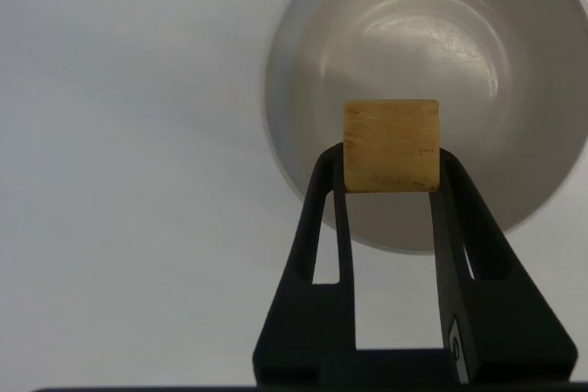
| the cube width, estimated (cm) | 3 |
